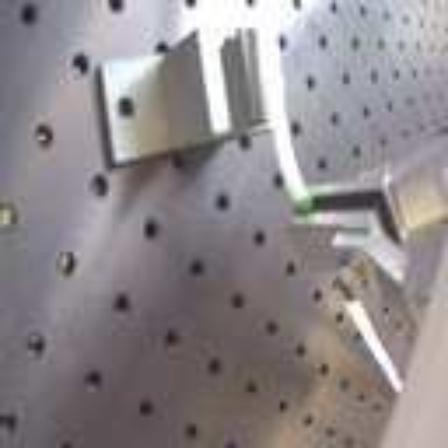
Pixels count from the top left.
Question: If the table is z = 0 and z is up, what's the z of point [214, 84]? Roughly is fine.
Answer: 3 cm

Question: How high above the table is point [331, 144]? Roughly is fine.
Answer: 0 cm

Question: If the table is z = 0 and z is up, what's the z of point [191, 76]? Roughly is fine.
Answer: 2 cm

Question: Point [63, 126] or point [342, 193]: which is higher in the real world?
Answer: point [342, 193]

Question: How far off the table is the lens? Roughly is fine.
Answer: 13 cm

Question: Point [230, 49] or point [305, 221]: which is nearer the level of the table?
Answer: point [230, 49]

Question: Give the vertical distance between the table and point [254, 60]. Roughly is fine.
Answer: 3 cm

